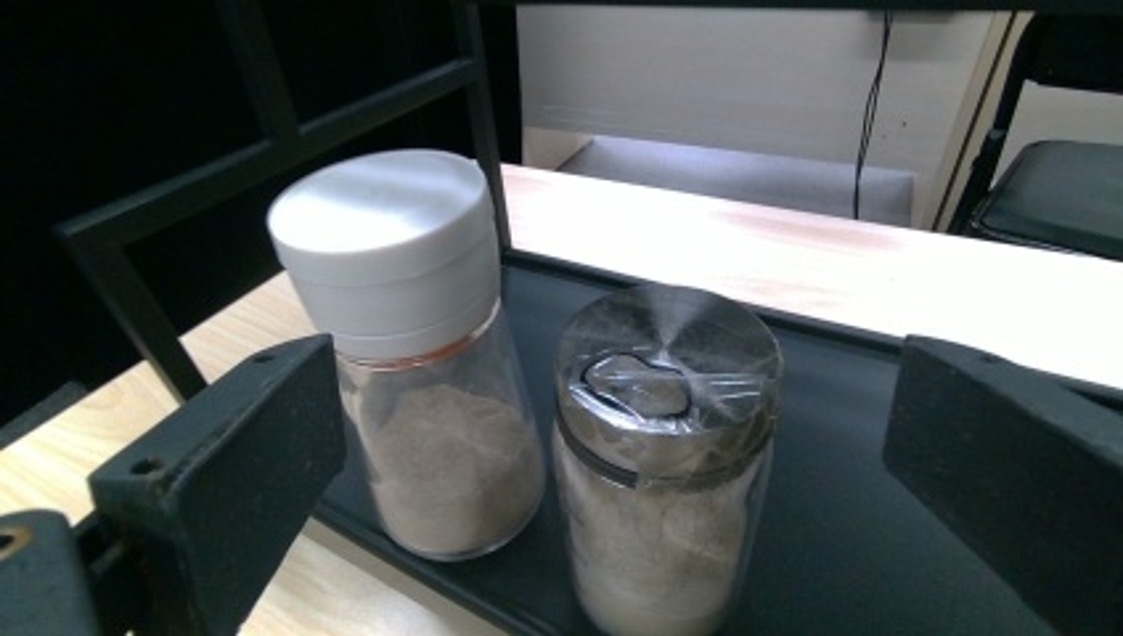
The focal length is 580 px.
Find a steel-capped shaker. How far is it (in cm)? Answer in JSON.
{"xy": [663, 451], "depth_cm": 15.9}
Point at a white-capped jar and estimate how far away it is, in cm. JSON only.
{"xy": [411, 348], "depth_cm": 18.7}
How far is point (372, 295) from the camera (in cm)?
17.7
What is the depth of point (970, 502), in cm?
8.0
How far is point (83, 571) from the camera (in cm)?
5.1
